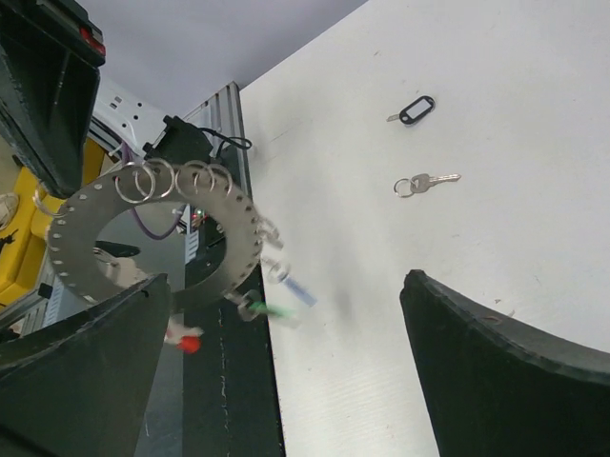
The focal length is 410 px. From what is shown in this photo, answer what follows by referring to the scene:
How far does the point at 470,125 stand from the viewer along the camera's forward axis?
1.544ft

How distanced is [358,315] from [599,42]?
0.378 meters

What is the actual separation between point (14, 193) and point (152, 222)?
2461 mm

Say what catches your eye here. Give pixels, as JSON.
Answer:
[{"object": "keyring", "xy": [152, 238]}, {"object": "small ring", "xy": [396, 186]}]

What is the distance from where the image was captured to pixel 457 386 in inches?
4.03

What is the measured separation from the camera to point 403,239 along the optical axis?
44.0cm

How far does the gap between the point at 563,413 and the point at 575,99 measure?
17.74 inches

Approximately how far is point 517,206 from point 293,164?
313 millimetres

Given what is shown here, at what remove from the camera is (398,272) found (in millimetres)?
422

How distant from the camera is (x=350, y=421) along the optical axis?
0.371 m

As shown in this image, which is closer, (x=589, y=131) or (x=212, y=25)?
(x=589, y=131)

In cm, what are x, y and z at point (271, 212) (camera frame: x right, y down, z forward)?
(-4.8, -2.2, 57.7)

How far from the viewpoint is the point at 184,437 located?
0.457m

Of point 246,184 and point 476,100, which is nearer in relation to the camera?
point 476,100

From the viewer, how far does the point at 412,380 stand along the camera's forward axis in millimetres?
361

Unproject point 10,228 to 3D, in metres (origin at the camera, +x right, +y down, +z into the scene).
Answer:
(-1.765, -0.003, 2.373)

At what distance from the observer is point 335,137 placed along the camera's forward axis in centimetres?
58.5

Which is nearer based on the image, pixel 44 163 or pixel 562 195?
pixel 44 163
